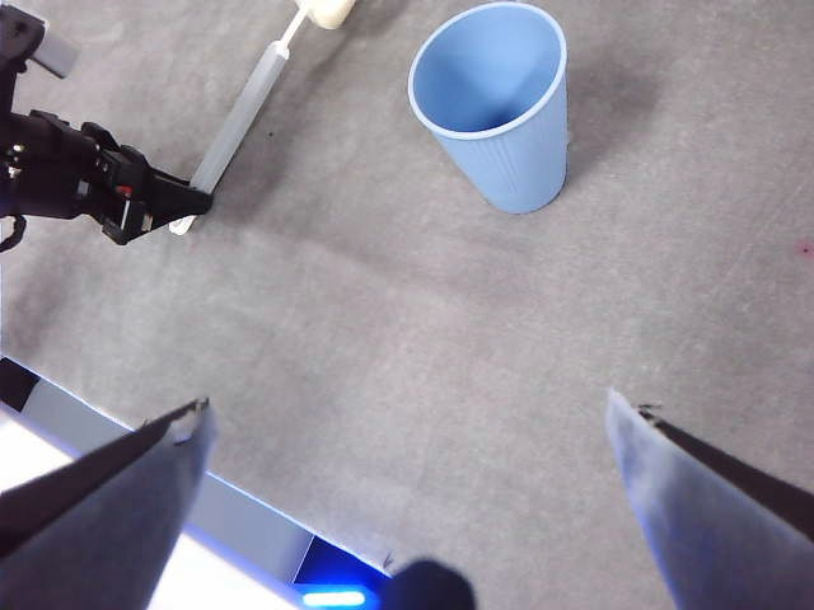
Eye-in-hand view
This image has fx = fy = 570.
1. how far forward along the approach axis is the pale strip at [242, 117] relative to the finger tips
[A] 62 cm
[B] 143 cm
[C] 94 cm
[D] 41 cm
[D]
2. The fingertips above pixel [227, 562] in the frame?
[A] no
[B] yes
[B]
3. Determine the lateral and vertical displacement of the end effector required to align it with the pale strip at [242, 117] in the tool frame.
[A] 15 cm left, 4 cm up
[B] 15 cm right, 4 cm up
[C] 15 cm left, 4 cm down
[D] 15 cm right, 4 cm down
[A]
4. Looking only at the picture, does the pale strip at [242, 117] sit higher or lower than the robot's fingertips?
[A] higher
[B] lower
[A]
